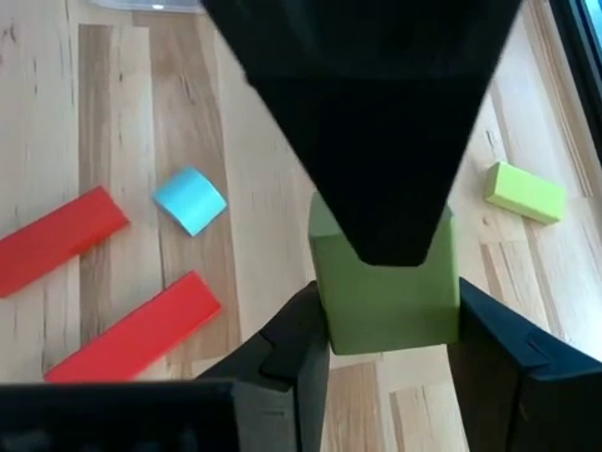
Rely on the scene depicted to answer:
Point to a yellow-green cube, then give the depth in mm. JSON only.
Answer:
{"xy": [384, 291], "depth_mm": 84}

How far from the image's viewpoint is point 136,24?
0.30 meters

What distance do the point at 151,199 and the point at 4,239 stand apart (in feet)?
0.25

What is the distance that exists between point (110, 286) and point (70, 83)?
13.6 cm

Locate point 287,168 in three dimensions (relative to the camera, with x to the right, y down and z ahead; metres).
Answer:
(-0.008, -0.040, 0.287)

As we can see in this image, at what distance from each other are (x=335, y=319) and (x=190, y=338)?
0.18 metres

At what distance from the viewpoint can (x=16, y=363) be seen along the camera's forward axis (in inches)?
9.15

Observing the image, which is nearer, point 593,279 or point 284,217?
point 284,217

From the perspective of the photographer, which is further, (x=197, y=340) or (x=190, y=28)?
(x=190, y=28)

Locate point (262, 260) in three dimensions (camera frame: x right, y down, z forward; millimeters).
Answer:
(-24, 22, 267)

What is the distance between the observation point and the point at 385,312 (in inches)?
3.37

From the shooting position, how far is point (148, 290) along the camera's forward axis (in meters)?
0.25

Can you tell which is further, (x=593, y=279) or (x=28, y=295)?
(x=593, y=279)

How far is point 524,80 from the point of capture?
34.4 centimetres

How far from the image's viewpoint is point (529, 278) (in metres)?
0.29

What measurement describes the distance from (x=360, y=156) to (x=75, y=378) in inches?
9.00

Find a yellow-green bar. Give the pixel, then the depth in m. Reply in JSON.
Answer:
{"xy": [523, 190], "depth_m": 0.295}

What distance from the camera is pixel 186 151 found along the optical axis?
27.8cm

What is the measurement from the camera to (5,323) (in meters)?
0.24
